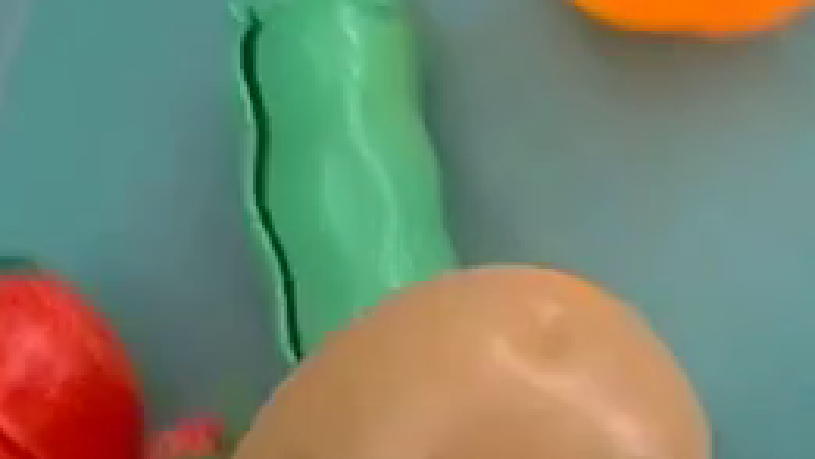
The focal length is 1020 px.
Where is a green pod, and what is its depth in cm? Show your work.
Position in the image: (341, 176)
Edges: (243, 168), (428, 135)
Apparent size = √((428 − 243)² + (168 − 135)²) = 188 px
Actual size ≈ 2.8 cm
Depth = focal length × actual size ÷ apparent size = 1020 × 2.8 ÷ 188 = 15.2 cm
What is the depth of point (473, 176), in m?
0.171
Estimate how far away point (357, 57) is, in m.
0.152
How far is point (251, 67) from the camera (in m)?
0.157
